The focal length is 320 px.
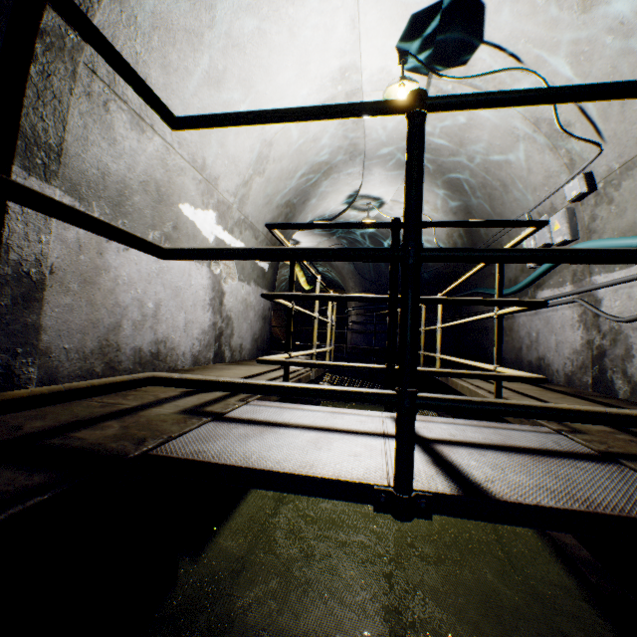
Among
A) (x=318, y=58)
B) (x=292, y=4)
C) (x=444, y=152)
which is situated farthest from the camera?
(x=444, y=152)

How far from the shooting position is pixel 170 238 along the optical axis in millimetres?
3352

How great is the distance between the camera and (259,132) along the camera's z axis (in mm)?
4207

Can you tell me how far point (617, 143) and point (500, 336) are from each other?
2337mm

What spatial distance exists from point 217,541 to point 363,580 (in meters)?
0.92

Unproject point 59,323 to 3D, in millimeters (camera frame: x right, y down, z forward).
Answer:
(-1821, 38, 2236)

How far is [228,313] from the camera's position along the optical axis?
15.7ft

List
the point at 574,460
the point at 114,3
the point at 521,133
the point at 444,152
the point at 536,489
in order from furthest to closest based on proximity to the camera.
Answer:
the point at 444,152 > the point at 521,133 > the point at 114,3 > the point at 574,460 > the point at 536,489

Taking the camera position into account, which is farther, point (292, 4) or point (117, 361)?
point (292, 4)

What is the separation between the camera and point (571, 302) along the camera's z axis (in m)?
3.82

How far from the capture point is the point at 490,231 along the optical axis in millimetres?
6047

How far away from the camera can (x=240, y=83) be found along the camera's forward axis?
11.4ft

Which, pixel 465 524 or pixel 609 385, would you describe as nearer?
pixel 465 524

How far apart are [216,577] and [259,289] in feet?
15.6

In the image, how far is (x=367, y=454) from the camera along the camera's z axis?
1.26m

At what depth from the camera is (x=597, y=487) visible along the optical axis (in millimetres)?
1066

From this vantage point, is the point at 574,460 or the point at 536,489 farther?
the point at 574,460

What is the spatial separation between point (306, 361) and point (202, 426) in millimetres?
825

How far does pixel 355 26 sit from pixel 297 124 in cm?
136

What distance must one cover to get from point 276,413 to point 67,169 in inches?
87.1

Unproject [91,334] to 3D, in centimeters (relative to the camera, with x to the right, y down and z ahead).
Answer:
(-178, 13, 249)

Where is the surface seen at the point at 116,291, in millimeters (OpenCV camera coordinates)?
(-1718, -233, 2715)

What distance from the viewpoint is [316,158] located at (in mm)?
5516
